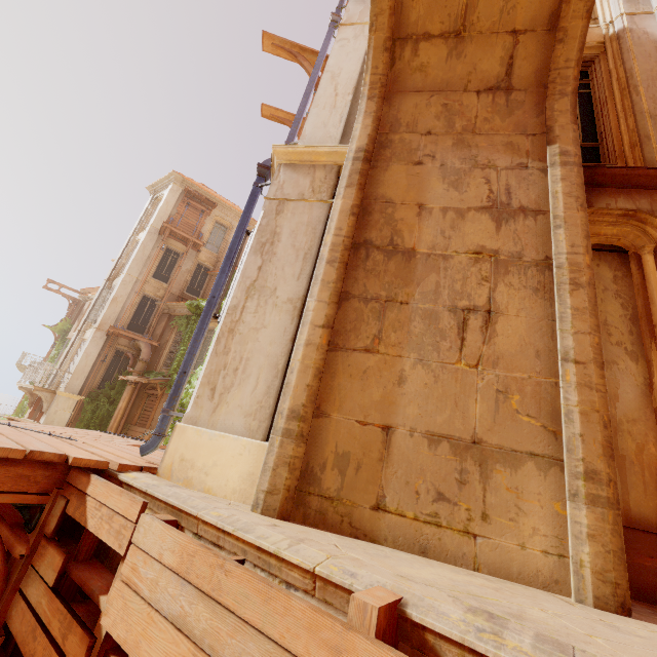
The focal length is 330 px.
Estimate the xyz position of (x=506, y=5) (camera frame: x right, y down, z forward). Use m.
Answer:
(2.34, -4.23, 4.31)

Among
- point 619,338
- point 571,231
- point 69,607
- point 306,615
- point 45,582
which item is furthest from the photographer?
point 619,338

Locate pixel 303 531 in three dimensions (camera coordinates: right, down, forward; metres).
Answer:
(-0.19, 1.55, 2.51)

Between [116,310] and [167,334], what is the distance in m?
3.38

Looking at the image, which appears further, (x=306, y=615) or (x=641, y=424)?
(x=641, y=424)

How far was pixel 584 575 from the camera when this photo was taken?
7.58 feet

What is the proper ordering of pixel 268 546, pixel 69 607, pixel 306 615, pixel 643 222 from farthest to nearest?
pixel 643 222 > pixel 69 607 > pixel 268 546 > pixel 306 615

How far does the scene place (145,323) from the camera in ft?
70.1

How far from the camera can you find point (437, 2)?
4465 millimetres

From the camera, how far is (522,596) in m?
2.09

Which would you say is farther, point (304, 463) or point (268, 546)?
point (304, 463)

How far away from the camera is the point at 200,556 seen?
1.78 m

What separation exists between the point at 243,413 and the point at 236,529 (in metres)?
1.55

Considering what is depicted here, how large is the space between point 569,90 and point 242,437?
19.0ft

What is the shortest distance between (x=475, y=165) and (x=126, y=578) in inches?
205

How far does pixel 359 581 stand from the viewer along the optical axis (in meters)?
1.56

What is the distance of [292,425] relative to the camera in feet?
9.94

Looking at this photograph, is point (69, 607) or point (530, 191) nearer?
point (69, 607)

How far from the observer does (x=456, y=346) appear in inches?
128

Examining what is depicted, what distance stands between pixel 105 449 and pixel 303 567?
3452 mm

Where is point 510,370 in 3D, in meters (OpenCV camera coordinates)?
(1.71, 0.39, 3.08)

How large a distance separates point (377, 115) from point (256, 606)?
17.8 ft

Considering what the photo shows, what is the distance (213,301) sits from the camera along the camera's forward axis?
14.3 ft
